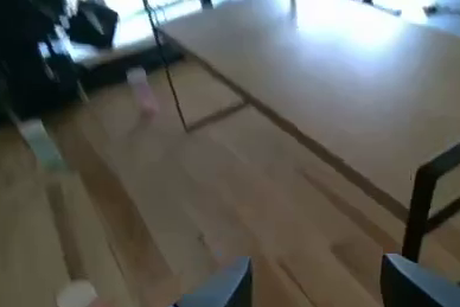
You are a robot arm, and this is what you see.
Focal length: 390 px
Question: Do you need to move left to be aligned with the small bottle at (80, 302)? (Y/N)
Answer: Y

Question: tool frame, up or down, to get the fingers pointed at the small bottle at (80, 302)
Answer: down

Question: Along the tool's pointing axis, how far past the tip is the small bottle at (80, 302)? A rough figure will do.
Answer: 6 inches

